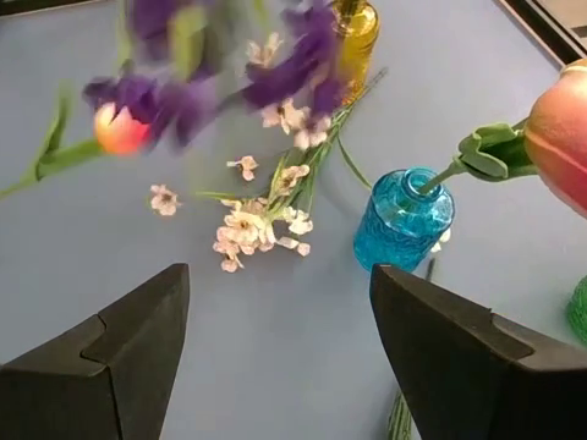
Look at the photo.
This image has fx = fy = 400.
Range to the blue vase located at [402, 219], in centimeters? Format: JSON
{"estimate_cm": 30.4}

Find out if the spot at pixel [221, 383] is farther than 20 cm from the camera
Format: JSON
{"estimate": true}

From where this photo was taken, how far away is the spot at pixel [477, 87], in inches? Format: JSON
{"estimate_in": 19.6}

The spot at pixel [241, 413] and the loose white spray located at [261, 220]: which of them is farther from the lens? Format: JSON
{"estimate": "loose white spray located at [261, 220]"}

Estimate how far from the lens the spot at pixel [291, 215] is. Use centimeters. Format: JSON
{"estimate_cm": 37.7}

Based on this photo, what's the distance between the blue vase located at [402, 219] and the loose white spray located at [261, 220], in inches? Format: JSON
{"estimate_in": 4.9}

